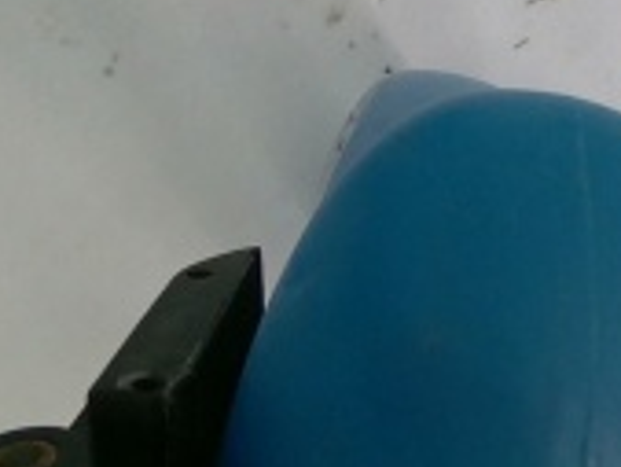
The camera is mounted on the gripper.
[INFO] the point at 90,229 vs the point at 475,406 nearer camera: the point at 475,406
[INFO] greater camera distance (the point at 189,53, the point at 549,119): the point at 189,53
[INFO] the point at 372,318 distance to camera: 74mm
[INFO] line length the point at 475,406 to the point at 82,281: 213mm
